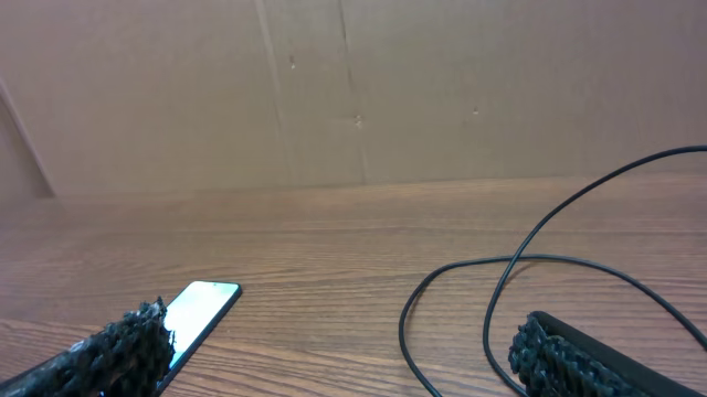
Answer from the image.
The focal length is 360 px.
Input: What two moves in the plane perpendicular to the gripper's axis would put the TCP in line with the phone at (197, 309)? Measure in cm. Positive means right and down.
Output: -17, 21
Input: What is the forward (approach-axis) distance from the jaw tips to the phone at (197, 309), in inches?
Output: 9
